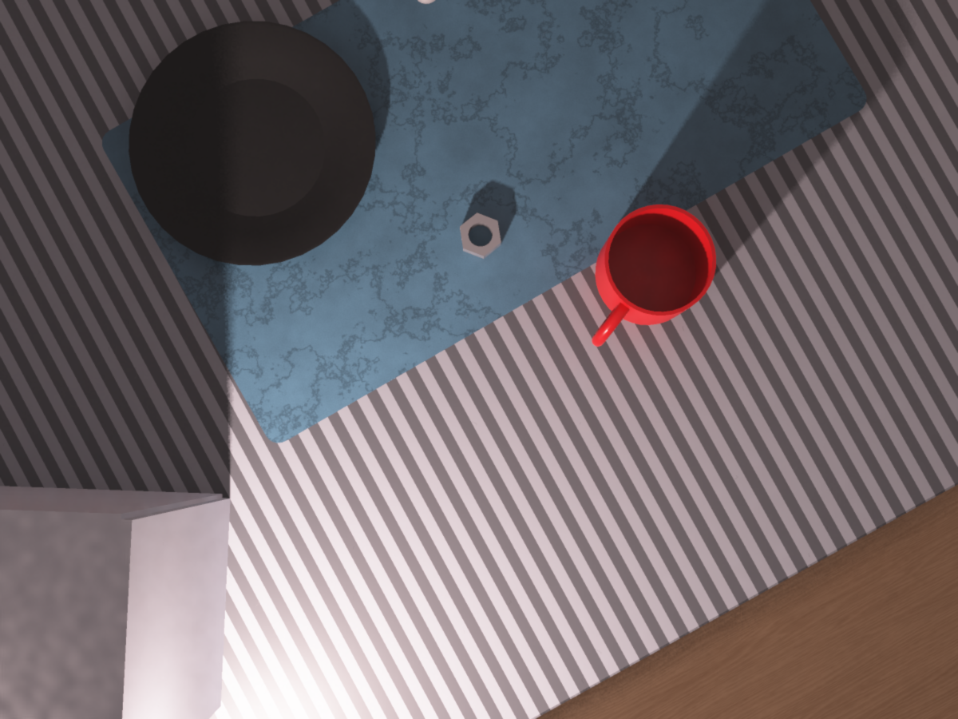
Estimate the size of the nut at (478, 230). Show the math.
True size ≈ 3.8 cm
Opposite edges: (476, 212), (483, 257)
Size in pixels = sqrt((483 - 476)^2 + (257 - 212)^2) = 46 px
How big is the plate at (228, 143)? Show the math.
True size ≈ 20.5 cm
Opposite edges: (128, 143), (374, 143)
Size in pixels = 374 - 128 = 246 px
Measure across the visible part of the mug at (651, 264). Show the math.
True size ≈ 9.8 cm
Opposite edges: (597, 285), (712, 242)
Size in pixels = sqrt((712 - 597)^2 + (285 - 242)^2) = 123 px
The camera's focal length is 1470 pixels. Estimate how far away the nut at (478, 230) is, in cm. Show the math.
Distance = focal length * true size / size in pixels = 1470 * 3.8 / 46 = 121.4 cm
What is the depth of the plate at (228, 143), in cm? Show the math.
Distance = focal length * true size / size in pixels = 1470 * 20.5 / 246 = 122.5 cm
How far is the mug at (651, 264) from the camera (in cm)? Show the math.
Distance = focal length * true size / size in pixels = 1470 * 9.8 / 123 = 117.1 cm
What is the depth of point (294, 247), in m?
1.223
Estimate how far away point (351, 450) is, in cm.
123.5
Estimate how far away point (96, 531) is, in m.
0.881
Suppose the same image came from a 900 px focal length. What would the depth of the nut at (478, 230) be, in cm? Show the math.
Distance = focal length * true size / size in pixels = 900 * 3.8 / 46 = 74.3 cm
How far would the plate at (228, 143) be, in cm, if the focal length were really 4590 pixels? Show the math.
Distance = focal length * true size / size in pixels = 4590 * 20.5 / 246 = 382.5 cm
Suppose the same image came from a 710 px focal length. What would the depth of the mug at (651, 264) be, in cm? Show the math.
Distance = focal length * true size / size in pixels = 710 * 9.8 / 123 = 56.6 cm
